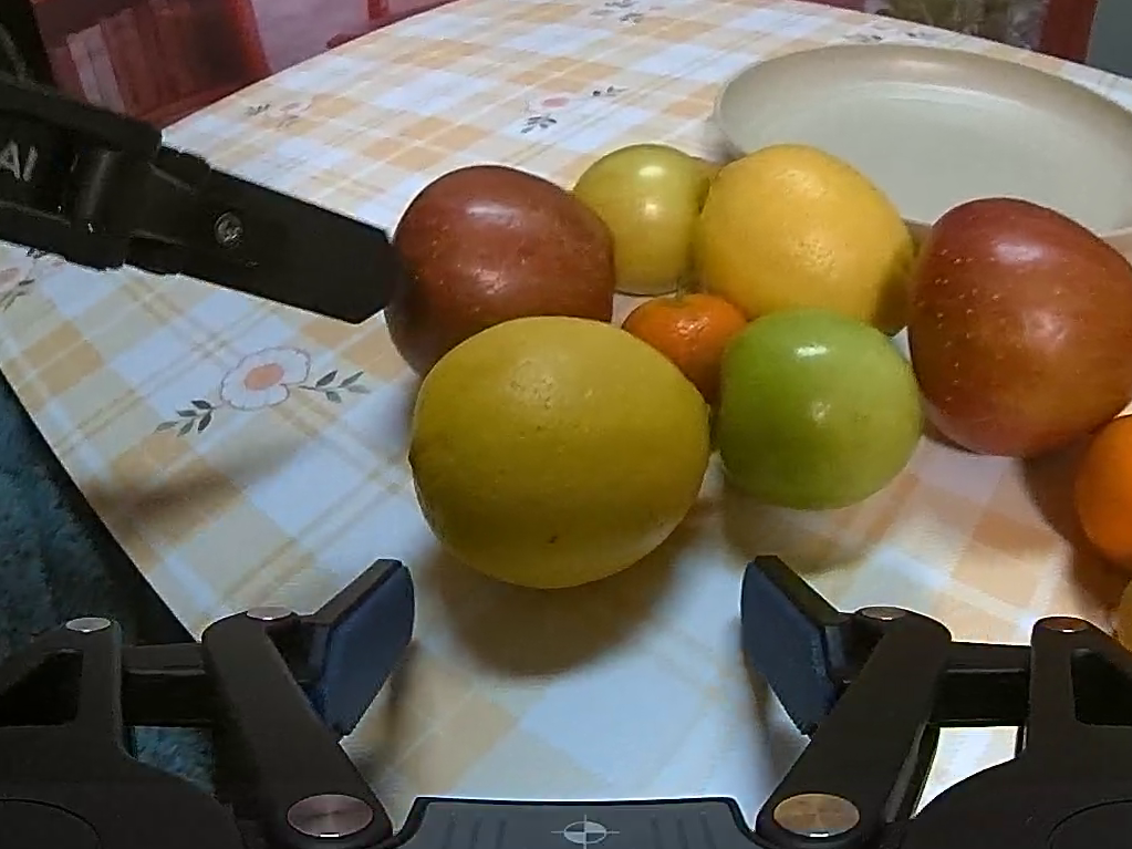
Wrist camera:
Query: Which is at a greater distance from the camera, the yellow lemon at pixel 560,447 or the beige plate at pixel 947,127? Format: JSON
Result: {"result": "beige plate"}
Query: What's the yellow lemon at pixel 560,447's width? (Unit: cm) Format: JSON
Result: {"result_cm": 6.0}
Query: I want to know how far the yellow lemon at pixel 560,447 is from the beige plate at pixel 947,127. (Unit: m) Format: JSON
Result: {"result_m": 0.286}
